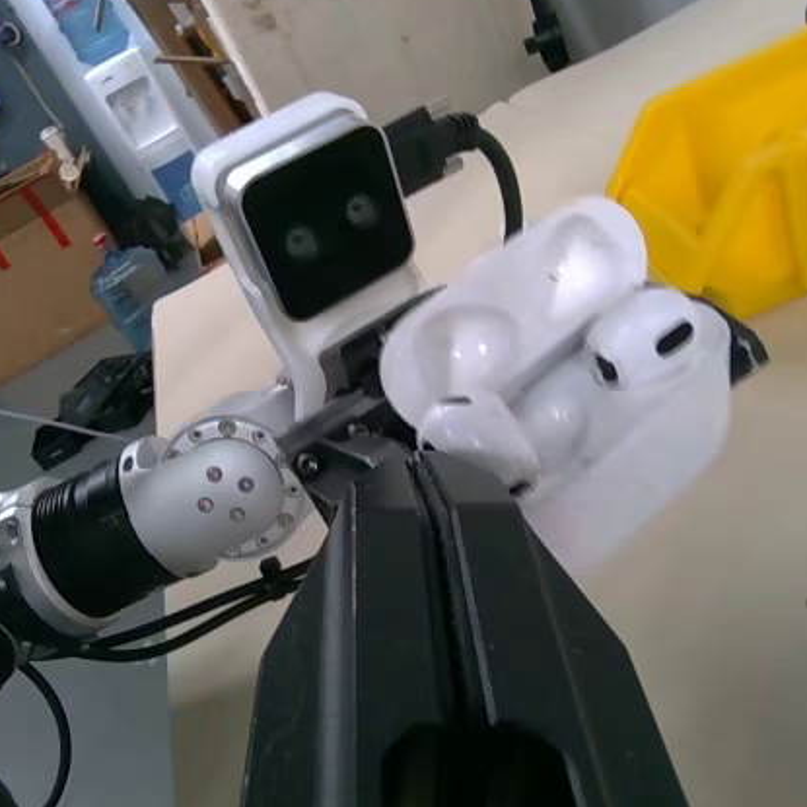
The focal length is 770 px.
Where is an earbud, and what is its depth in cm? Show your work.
Location: (642, 343)
Opposite edges: (589, 353), (698, 322)
Span in pixels = √((698 - 589)² + (353 - 322)²) = 113 px
Physical span ≈ 1.7 cm
Depth = focal length × physical span / span in pixels = 770 × 1.7 / 113 = 11.6 cm
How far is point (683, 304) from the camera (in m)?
0.122
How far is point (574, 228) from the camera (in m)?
0.133
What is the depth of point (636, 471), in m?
0.127
